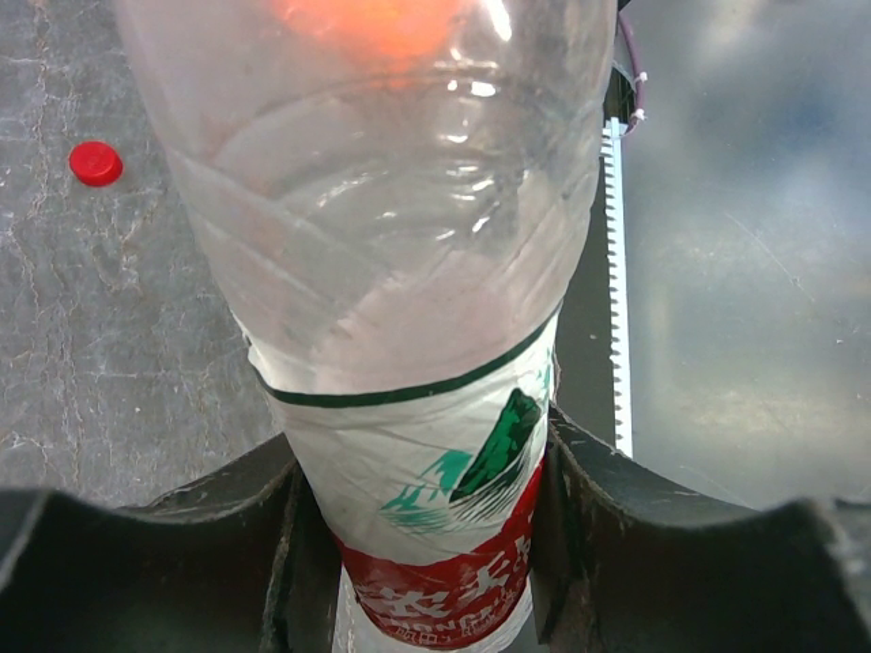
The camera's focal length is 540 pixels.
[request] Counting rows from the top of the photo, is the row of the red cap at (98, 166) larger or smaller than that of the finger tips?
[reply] The row number is smaller for the red cap at (98, 166).
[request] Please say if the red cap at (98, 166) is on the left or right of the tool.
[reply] My answer: left.
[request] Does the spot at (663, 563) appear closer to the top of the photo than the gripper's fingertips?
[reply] Nope.
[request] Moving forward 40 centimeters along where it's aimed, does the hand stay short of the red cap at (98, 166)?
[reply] nope
